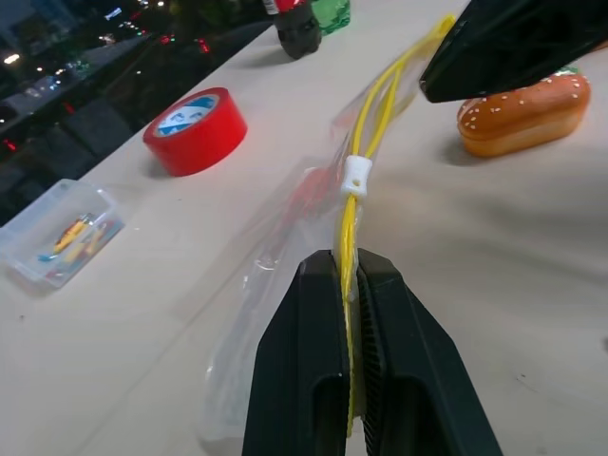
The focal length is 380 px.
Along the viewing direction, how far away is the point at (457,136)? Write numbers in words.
two hundred sixty-six millimetres
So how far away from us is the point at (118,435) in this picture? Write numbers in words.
one hundred ninety-seven millimetres
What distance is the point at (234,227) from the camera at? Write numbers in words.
two hundred ninety-three millimetres
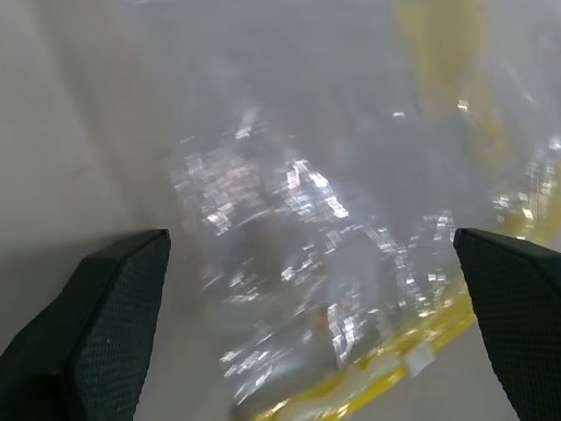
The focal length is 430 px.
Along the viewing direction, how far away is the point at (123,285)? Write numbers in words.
seventy-three millimetres
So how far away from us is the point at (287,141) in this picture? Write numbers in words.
one hundred nineteen millimetres
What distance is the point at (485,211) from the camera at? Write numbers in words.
one hundred seventy millimetres
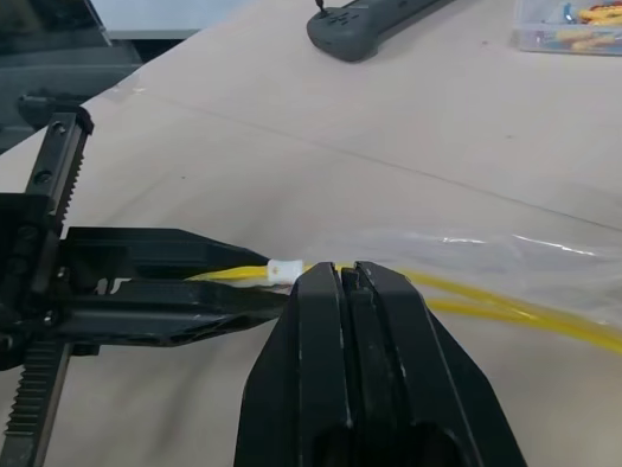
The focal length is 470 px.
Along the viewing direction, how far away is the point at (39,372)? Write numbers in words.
one hundred thirty-four millimetres
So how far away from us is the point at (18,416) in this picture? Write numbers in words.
one hundred twenty-seven millimetres
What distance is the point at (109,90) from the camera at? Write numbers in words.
five hundred seventy-nine millimetres
